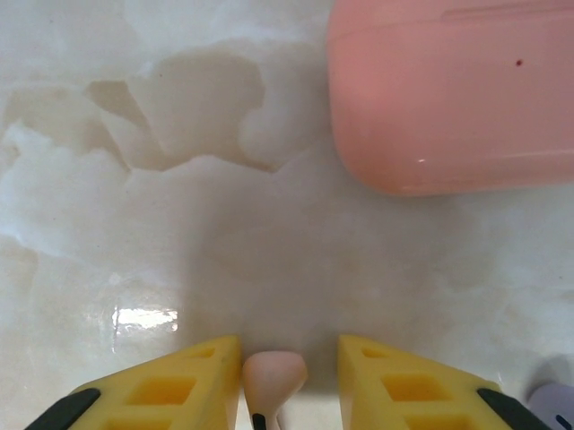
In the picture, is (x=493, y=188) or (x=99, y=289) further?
(x=99, y=289)

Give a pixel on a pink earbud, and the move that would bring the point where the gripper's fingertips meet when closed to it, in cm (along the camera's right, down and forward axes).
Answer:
[273,374], offset (-0.4, 0.3, -0.7)

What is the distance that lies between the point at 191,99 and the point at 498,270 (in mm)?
85

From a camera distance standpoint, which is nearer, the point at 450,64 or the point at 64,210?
the point at 450,64

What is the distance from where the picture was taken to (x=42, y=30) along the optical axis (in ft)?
0.253

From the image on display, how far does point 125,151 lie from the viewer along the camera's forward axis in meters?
0.083

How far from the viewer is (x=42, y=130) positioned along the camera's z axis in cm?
8.2

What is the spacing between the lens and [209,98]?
8.0 centimetres

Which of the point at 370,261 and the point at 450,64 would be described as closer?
the point at 450,64

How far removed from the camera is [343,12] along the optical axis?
6.2cm

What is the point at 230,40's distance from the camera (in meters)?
0.077

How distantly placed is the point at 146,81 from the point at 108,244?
0.040 meters

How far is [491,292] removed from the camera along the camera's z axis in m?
0.088

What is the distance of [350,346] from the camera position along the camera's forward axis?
8.2 cm

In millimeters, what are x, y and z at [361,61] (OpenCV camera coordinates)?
(13, -27, 60)

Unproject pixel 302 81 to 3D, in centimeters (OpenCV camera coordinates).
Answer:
(0.3, -3.1, 7.9)

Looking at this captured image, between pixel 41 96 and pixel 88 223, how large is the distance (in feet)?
0.101

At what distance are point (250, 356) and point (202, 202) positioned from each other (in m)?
0.043
